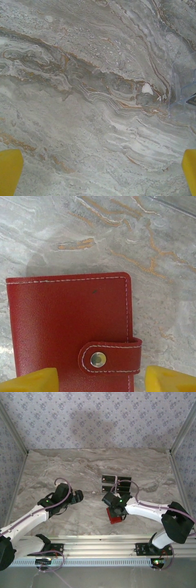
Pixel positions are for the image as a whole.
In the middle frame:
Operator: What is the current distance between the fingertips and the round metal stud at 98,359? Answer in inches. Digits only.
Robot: 0.7
